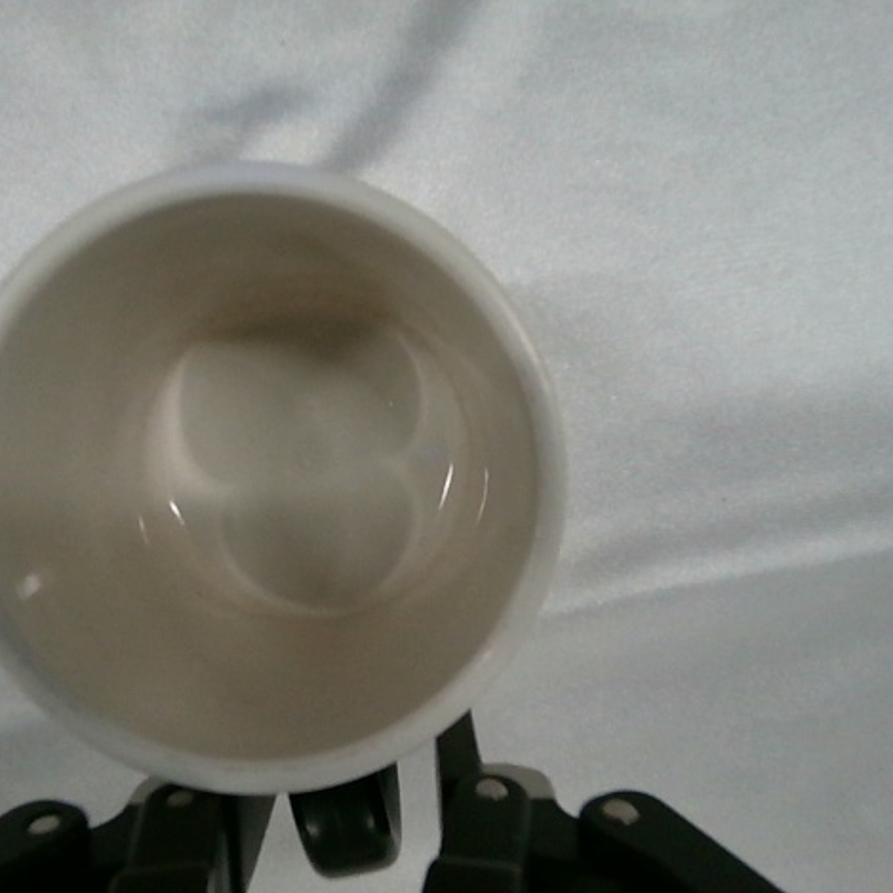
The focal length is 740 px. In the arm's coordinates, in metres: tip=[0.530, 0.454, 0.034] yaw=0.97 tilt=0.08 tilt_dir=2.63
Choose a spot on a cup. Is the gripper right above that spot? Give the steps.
Cup: at (252, 446)
Going straight down, the gripper lands at: (354, 728)
Gap right in the picture ≈ -0.027 m
Gap up in the picture ≈ 0.063 m
Picture right, in the arm's axes = (cos(yaw), sin(yaw)) = (cos(0.97), sin(0.97)) = (0.565, 0.825)
Picture up, in the arm's axes = (-sin(yaw), cos(yaw)) = (-0.825, 0.565)
Move = gap right · picture right + gap up · picture up = -0.027 · (0.565, 0.825) + 0.063 · (-0.825, 0.565) = (-0.067, 0.013) m
New position = tip + move = (0.530, 0.454) + (-0.067, 0.013) = (0.463, 0.467) m
Length of the move = √((-0.067)² + 0.013²) = 0.068 m
Lined up (within 0.02 m)? 0.068 ≥ 0.02, so no
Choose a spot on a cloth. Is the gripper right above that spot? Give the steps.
Cloth: at (671, 261)
Going straight down, the gripper lands at: (354, 728)
Gap right in the picture ≈ 0.085 m
Gap up in the picture ≈ 0.111 m
Picture right, in the arm's axes = (cos(yaw), sin(yaw)) = (cos(0.97), sin(0.97)) = (0.565, 0.825)
Picture up, in the arm's axes = (-sin(yaw), cos(yaw)) = (-0.825, 0.565)
Move = gap right · picture right + gap up · picture up = 0.085 · (0.565, 0.825) + 0.111 · (-0.825, 0.565) = (-0.044, 0.133) m
New position = tip + move = (0.530, 0.454) + (-0.044, 0.133) = (0.486, 0.587) m
Length of the move = √((-0.044)² + 0.133²) = 0.140 m
Lined up (within 0.02 m)? 0.140 ≥ 0.02, so no
